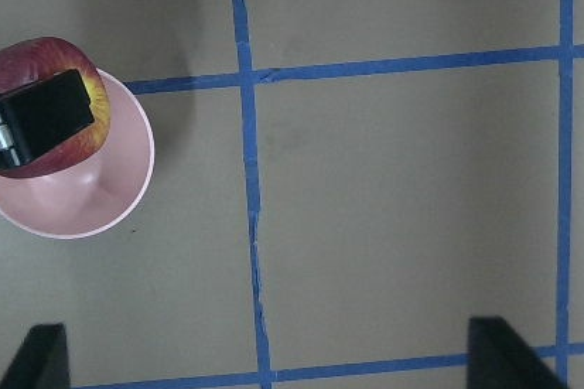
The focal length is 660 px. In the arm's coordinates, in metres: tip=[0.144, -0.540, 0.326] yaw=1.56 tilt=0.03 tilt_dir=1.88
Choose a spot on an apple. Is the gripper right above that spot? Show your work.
Apple: pixel (31, 61)
Where the gripper would land: (222, 137)
Gap right in the image ≈ -0.099 m
Gap up in the image ≈ 0.063 m
Image right, in the arm's axes = (cos(yaw), sin(yaw)) = (cos(1.56), sin(1.56)) = (0.011, 1.000)
Image up, in the arm's axes = (-sin(yaw), cos(yaw)) = (-1.000, 0.011)
Move = gap right · image right + gap up · image up = -0.099 · (0.011, 1.000) + 0.063 · (-1.000, 0.011) = (-0.064, -0.098) m
Target = tip + move = (0.144, -0.540) + (-0.064, -0.098) = (0.080, -0.638) m
Distance to move = √((-0.064)² + (-0.098)²) = 0.117 m
Lined up (within 0.02 m)? 0.117 ≥ 0.02, so no
